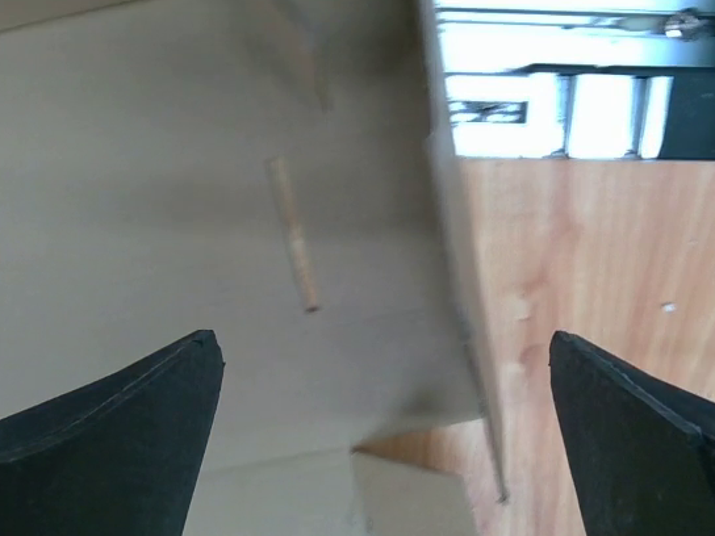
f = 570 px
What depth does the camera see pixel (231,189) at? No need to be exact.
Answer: 21 centimetres.
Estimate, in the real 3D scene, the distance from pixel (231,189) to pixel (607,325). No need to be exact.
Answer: 16 centimetres.
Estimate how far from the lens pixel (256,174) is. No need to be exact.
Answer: 21 centimetres.
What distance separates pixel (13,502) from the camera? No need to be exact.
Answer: 7 centimetres.
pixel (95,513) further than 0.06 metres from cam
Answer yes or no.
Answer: Yes.
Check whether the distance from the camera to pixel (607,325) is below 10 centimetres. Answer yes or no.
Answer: No.
